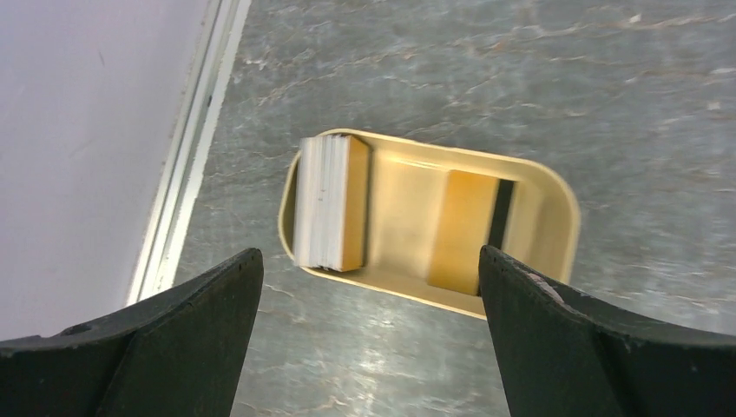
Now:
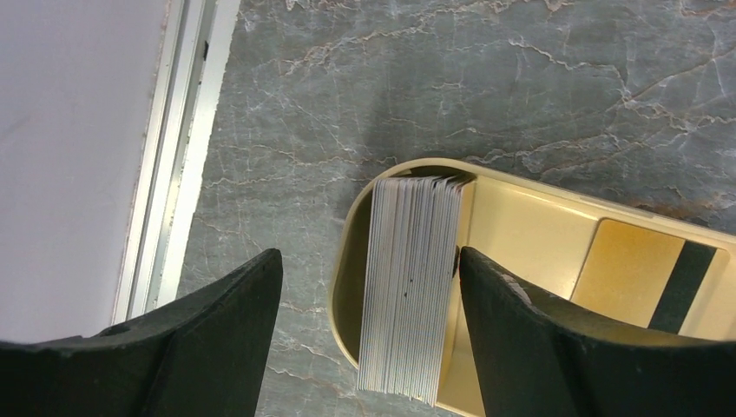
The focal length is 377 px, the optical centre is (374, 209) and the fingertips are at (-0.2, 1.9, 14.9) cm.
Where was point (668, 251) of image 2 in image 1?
[489, 186]
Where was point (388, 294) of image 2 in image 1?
[310, 200]
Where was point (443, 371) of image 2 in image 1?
[347, 253]
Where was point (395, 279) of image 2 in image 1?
[313, 190]
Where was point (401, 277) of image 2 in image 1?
[317, 189]
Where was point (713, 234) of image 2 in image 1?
[512, 161]
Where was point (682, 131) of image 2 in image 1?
[484, 116]
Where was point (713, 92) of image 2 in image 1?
[496, 94]
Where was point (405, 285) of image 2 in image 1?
[320, 193]
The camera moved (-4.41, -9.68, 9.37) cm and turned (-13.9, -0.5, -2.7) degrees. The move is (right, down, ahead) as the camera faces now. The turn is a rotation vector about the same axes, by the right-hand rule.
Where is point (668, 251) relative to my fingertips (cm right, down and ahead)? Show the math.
Match in image 1: (489, 186)
Lens distortion: small
Without the rotation = (489, 186) rotated by (13.9, 0.5, 2.7) degrees = (501, 97)
Shift in x = 501 − 668 = -167 px
Pixels from centre = 501 − 374 = 127 px
Depth = (focal length × move right − pixels from centre × move ahead) / shift = (377 × (-4.41) − 127 × 9.37) / (-167) = (-1662.57 − 1189.99) / (-167) = -2852.56 / (-167) = 17.1 cm
Right of the camera ≈ 13.6 cm
Down from the camera ≈ 1.9 cm
Offset = (right, down, depth) − fingertips = (13.6, 1.9, 17.1) − (-0.2, 1.9, 14.9) = (13.8, 0.0, 2.2) cm
Between the fingers? no
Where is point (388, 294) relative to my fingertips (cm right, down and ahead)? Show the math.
Match in image 1: (310, 200)
Lens distortion: small
Without the rotation = (310, 200) rotated by (13.9, 0.5, 2.7) degrees = (314, 103)
Shift in y = 103 − 294 = -191 px
Pixels from centre = 103 − 209 = -106 px
Depth = (focal length × move down − pixels from centre × move ahead) / shift = (377 × (-9.68) − (-106) × 9.37) / (-191) = (-3649.36 − (-993.22)) / (-191) = -2656.14 / (-191) = 13.9 cm
Right of the camera = (x − centre x) × depth / focal length = (388 − 374) × 13.9 / 377 = 0.5 cm
Down from the camera = (y − centre y) × depth / focal length = (294 − 209) × 13.9 / 377 = 3.1 cm
Offset = (right, down, depth) − fingertips = (0.5, 3.1, 13.9) − (-0.2, 1.9, 14.9) = (0.7, 1.2, -1.0) cm
Between the fingers? yes
